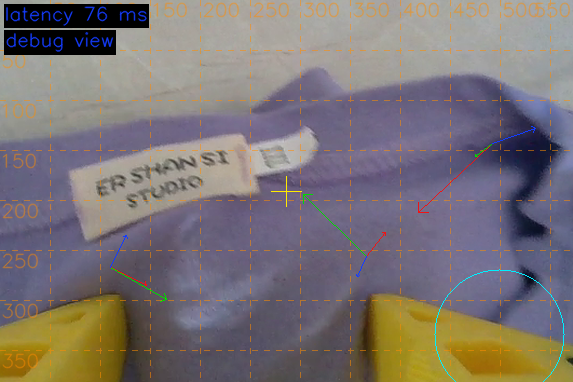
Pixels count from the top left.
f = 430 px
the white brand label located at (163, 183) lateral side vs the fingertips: Left
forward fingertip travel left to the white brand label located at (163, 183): 1.9 centimetres
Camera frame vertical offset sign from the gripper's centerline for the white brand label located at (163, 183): Up
